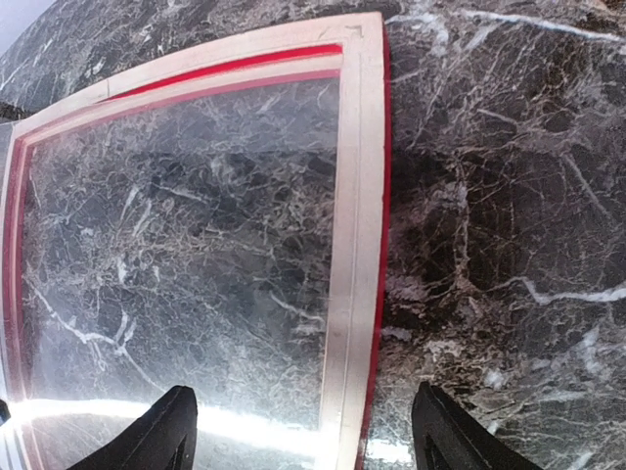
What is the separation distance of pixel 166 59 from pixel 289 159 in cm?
8.9

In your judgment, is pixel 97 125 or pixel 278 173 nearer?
pixel 278 173

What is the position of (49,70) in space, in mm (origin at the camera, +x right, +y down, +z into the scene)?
(-260, -169, 244)

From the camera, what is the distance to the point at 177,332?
0.526 feet

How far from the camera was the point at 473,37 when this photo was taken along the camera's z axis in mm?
115

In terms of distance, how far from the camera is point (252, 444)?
14.3 cm

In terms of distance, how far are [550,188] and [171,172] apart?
0.177 metres

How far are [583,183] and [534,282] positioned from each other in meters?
0.045

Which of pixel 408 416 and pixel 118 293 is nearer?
pixel 408 416

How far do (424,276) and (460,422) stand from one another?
61 millimetres

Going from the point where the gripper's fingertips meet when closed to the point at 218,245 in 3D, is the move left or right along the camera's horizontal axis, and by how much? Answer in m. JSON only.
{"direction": "left", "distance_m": 0.040}

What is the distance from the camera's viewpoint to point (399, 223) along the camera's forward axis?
0.410ft

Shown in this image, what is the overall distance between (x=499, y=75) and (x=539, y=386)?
0.126 metres

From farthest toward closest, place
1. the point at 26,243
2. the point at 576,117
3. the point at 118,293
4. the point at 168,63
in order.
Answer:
the point at 26,243 > the point at 118,293 > the point at 168,63 > the point at 576,117

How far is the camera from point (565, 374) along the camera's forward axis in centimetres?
9.7

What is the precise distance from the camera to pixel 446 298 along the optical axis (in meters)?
0.117

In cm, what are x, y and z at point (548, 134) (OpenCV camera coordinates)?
(9.7, -4.0, 10.4)

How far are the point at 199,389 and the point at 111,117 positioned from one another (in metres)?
0.179

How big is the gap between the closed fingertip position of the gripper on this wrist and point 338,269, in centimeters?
5.2

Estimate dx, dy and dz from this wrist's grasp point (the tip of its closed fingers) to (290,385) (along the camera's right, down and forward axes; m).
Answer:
(-0.007, 0.014, 0.044)

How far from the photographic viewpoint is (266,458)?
0.459 feet

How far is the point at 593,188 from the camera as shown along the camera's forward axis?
0.318ft

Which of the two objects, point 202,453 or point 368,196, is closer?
point 368,196

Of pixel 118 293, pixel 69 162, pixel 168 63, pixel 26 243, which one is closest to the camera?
pixel 168 63

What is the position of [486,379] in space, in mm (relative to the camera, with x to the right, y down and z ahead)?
(71, 56, 109)

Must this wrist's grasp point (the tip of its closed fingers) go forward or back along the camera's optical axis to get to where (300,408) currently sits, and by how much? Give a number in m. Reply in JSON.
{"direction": "forward", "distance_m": 0.041}

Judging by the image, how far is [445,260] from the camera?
118 millimetres
